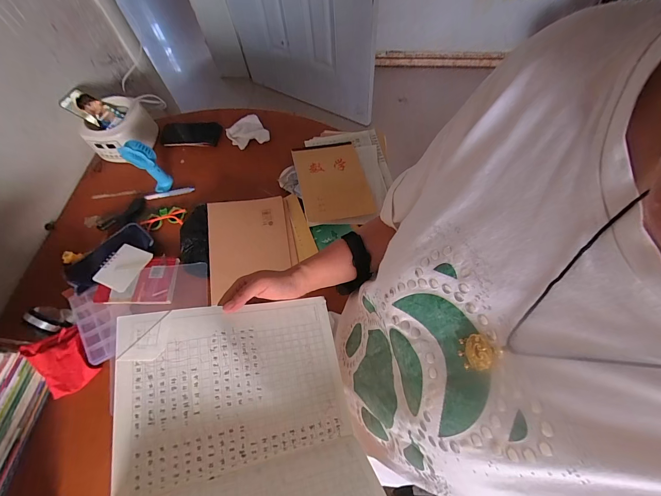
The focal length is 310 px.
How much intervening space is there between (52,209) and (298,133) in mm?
661

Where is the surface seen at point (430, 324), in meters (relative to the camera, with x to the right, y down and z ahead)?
(0.083, 0.063, 0.256)

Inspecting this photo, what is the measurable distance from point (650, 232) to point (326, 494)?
1.151 ft

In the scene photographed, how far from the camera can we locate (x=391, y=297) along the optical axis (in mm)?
286

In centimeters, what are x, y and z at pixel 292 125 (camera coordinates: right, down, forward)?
(-11.1, -35.5, 90.1)

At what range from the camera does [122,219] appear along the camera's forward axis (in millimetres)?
774

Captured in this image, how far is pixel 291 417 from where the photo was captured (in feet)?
1.233

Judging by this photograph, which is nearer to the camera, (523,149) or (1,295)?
(523,149)

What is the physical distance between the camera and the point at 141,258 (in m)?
0.703

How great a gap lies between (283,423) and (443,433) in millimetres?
209

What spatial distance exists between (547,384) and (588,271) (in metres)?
0.071

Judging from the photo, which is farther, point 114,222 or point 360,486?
point 114,222

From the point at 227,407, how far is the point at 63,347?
1.619ft

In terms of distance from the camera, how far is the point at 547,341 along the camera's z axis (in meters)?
0.186

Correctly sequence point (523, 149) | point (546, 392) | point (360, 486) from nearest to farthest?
1. point (546, 392)
2. point (523, 149)
3. point (360, 486)

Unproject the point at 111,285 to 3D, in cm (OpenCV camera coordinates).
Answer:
(-46.7, 8.1, 66.2)

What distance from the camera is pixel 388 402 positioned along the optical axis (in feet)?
1.015

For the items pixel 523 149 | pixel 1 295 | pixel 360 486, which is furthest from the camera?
pixel 1 295

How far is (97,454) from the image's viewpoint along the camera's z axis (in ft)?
1.917

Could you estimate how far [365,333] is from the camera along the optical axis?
39.9 cm

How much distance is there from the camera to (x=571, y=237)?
0.177 meters

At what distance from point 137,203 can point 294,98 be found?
4.530ft

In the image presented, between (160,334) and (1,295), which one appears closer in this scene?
(160,334)
